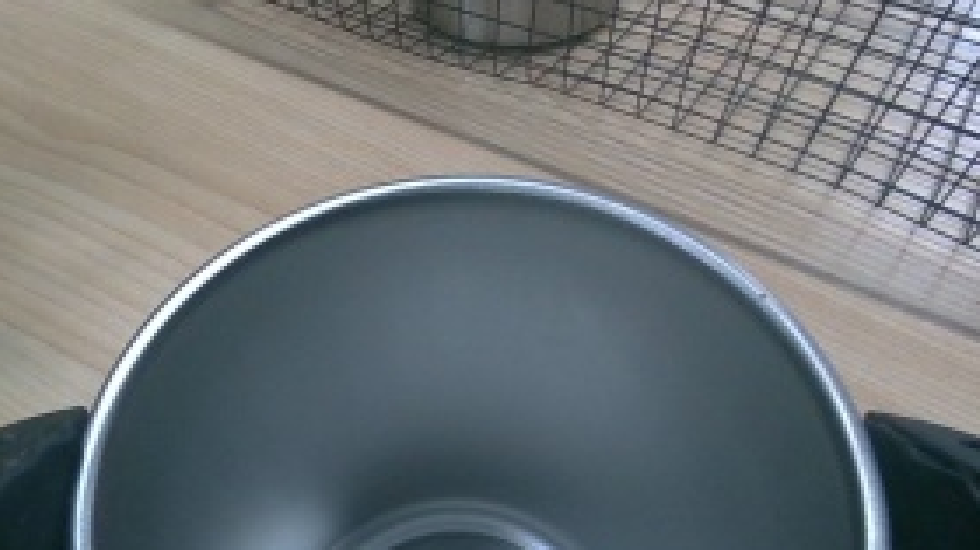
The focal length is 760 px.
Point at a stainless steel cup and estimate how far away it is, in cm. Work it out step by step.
Pixel: (498, 8)
Edge pixels: (414, 8), (614, 8)
Apparent span = 614 − 414 = 200 px
Actual span ≈ 7.6 cm
Distance from the camera = focal length × actual span ÷ apparent span = 760 × 7.6 ÷ 200 = 28.9 cm
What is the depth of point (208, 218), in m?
0.25
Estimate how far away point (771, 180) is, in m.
0.24
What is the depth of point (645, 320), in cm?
9.3
